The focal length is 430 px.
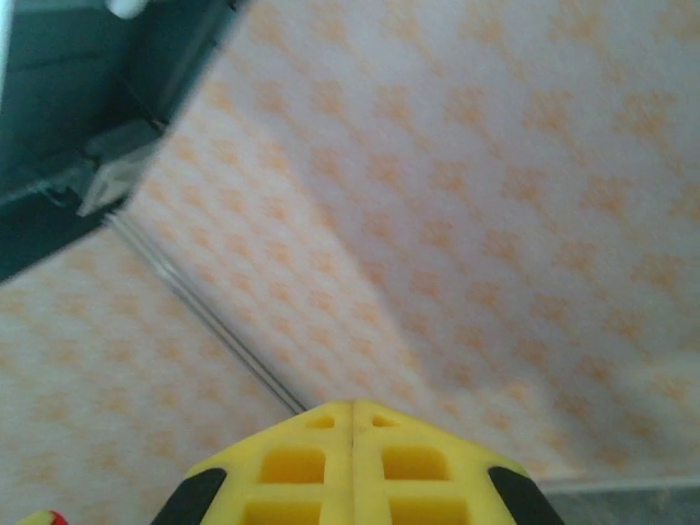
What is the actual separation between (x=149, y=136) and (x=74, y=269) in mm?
3577

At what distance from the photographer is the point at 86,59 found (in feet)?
10.198

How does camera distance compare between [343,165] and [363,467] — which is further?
[343,165]

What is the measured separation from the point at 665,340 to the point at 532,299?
0.574 ft

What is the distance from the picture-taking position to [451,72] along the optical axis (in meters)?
0.504

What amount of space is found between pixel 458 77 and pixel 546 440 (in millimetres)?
636

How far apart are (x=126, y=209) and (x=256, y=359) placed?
0.436 metres

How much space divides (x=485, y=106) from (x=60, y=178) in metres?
4.159

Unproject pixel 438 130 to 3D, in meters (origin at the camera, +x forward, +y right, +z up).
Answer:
(0.548, 0.107, 0.165)

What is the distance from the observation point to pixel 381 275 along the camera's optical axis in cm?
71.8

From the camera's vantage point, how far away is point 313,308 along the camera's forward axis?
2.746 feet

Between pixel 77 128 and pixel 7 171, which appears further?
pixel 77 128

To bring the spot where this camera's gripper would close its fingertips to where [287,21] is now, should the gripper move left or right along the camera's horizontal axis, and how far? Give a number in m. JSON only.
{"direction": "left", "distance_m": 0.088}

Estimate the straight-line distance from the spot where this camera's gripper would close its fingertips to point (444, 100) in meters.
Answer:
0.502

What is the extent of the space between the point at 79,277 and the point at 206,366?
0.310 meters

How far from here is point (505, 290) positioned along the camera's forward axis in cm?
63.2

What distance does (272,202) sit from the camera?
0.731 m

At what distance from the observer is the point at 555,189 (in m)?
0.526

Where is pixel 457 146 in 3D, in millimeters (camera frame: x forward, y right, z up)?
(548, 133, 145)

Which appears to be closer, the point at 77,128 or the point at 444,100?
the point at 444,100

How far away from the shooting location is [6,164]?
3318 mm

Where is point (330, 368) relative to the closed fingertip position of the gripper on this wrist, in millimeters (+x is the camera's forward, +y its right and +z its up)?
(822, -51, -198)

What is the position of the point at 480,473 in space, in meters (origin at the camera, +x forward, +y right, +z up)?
(0.063, 0.019, -0.032)

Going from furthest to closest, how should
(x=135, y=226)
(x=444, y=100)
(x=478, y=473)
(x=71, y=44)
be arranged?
(x=71, y=44)
(x=135, y=226)
(x=444, y=100)
(x=478, y=473)

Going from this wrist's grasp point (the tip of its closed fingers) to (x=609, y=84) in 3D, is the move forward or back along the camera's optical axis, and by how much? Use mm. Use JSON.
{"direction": "forward", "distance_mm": 352}

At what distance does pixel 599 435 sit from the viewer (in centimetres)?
70.0

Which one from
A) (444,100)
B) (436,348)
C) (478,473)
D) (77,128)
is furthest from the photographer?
(77,128)
